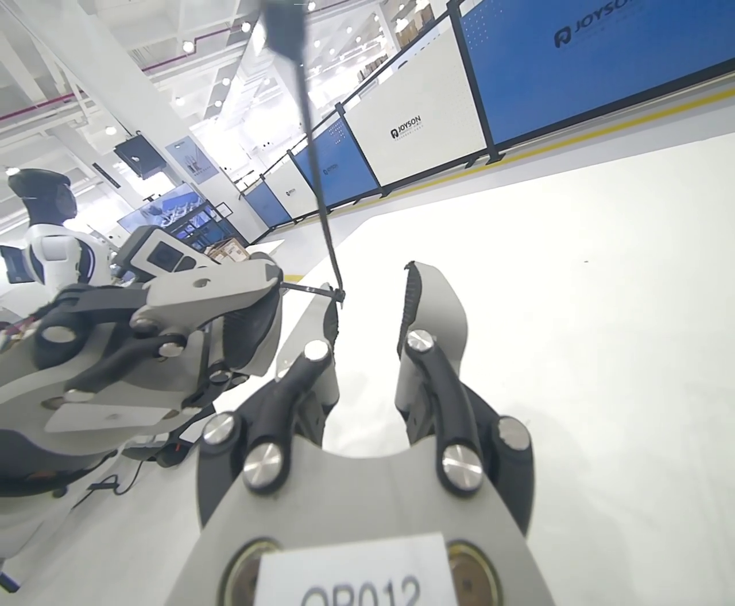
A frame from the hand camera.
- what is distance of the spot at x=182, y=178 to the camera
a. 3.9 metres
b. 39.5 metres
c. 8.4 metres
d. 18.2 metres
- a
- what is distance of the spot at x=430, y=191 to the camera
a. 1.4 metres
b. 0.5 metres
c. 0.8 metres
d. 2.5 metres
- d
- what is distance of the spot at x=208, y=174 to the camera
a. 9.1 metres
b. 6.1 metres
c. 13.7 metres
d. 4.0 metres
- d
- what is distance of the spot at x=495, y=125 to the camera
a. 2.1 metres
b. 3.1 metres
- a
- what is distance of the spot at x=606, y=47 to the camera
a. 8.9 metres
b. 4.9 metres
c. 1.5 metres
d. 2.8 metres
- c
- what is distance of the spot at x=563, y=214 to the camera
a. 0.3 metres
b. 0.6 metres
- a
